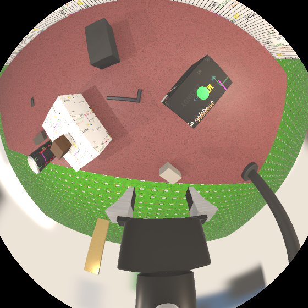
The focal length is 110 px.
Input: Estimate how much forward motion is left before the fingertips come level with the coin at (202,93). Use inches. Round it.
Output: approximately 3 inches
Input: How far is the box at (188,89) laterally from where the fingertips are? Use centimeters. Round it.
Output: 4 centimeters to the right
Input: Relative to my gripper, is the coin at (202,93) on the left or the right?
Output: right
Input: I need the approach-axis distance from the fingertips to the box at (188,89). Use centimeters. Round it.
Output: approximately 7 centimeters
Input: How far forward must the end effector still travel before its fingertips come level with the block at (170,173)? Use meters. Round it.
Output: approximately 0.14 meters
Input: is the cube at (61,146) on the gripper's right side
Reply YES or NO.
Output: NO
